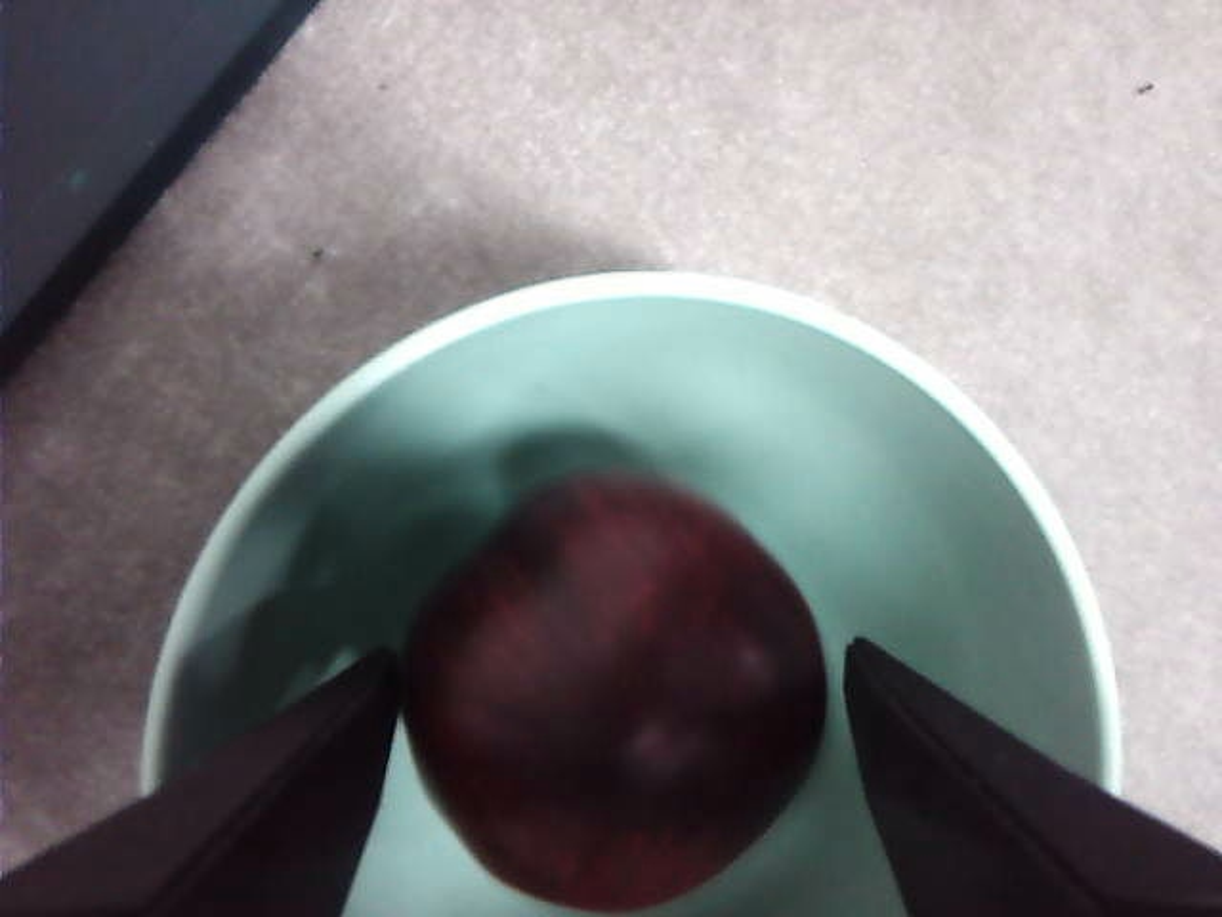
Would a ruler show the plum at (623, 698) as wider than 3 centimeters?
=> yes
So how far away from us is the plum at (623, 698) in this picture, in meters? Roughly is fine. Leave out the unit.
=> 0.10
